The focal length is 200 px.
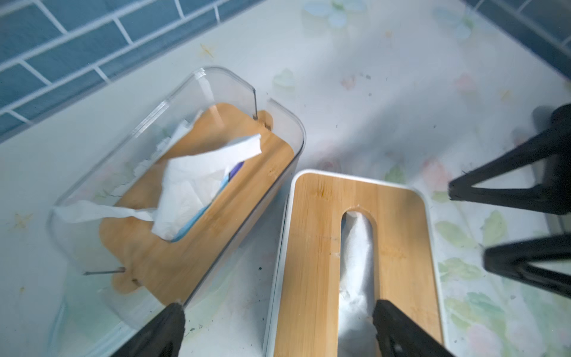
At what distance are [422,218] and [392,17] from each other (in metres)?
0.374

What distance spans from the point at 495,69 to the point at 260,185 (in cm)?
45.0

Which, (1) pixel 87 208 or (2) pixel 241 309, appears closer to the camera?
(1) pixel 87 208

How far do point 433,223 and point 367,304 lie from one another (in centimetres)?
17.2

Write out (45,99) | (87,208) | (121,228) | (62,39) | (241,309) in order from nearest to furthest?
(87,208), (121,228), (241,309), (62,39), (45,99)

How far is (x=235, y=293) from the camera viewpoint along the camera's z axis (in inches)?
8.96

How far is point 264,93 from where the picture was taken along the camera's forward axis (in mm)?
301

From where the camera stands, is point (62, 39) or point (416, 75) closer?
point (62, 39)

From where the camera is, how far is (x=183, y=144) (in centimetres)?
19.0

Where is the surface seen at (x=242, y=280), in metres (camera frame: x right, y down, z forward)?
(-0.042, 0.097, 0.231)

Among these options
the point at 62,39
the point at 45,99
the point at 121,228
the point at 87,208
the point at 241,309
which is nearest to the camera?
the point at 87,208

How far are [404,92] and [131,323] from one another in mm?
464

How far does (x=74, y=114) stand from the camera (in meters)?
0.281

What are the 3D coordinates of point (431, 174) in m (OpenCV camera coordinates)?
(0.212, -0.022, 0.277)

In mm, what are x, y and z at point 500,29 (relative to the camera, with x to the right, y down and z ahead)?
(400, -274, 362)

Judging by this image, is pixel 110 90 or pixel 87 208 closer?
pixel 87 208

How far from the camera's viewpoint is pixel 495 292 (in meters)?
0.239

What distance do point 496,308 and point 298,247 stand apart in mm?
268

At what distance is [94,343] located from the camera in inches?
8.32

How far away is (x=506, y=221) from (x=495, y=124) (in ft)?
0.466

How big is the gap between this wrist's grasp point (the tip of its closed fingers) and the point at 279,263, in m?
0.058

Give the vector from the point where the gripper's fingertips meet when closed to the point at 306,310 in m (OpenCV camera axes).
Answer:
(0.020, 0.030, 0.048)

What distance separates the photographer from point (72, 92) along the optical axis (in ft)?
1.009

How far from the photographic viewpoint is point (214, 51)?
0.320 metres

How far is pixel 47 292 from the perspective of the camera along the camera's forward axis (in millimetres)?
222

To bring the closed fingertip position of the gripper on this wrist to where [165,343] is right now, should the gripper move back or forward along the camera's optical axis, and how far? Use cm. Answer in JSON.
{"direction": "back", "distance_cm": 1.9}

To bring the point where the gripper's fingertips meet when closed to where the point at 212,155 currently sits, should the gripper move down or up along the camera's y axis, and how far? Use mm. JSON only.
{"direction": "up", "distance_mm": 73}
